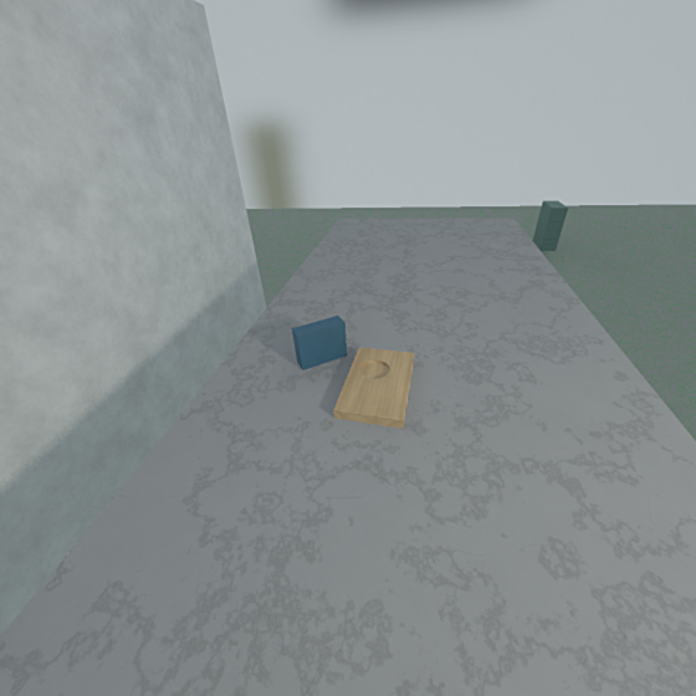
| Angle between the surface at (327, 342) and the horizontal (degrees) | 90° |
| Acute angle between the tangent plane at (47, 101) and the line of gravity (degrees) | 0° |
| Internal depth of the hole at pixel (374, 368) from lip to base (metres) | 0.005 m |
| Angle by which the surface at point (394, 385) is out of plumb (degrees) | 90° |
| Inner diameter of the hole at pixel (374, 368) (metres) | 0.035 m |
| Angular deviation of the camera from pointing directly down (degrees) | 56° |
